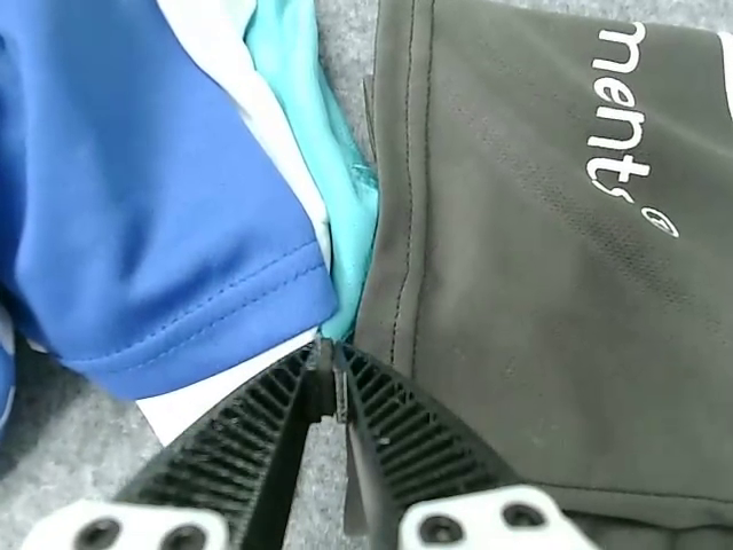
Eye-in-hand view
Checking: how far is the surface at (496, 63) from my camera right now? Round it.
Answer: 0.16 metres
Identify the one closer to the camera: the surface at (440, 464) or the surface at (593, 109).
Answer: the surface at (440, 464)
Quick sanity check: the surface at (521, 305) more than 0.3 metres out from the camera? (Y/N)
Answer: N
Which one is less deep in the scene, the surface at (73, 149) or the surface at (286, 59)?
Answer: the surface at (73, 149)
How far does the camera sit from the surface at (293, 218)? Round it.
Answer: 0.12 metres
